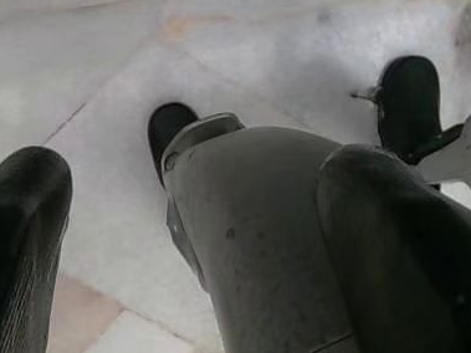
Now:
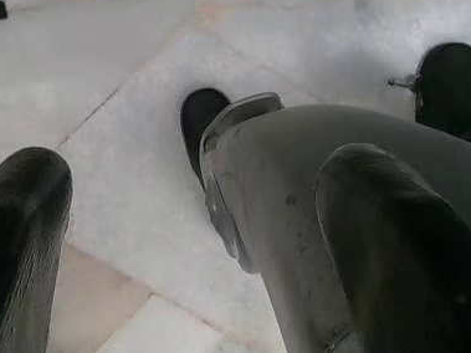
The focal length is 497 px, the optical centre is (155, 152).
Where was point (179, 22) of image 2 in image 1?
[145, 37]
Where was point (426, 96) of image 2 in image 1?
[388, 107]
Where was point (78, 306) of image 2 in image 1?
hidden
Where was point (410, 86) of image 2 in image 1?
[372, 98]
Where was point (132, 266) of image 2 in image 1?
[102, 282]
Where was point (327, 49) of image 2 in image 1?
[291, 62]
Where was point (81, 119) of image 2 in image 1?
[47, 135]
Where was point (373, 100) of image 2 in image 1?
[337, 112]
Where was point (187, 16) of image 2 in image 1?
[152, 31]
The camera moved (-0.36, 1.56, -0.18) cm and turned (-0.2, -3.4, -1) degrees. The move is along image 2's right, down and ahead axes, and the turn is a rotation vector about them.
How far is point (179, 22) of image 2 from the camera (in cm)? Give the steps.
Match in image 1: (145, 37)
Lens distortion: small
Corrected for the turn = (145, 37) rotated by (0.2, 3.4, 1) degrees = (177, 35)
Disparity in y = 35 − 22 = 13 px
Pixels from centre = 35 − 152 = -117 px
Depth = (focal length × move down − pixels from centre × move ahead) ÷ disparity = (497 × 1.56 − (-117) × (-0.18)) ÷ 13 = (775.32 − 21.06) ÷ 13 = 754.26 ÷ 13 = 58.0 cm
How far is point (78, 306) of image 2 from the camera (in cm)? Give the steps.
Match in image 1: hidden, so can't triangulate
Depth by eye ≈ 62.5 cm
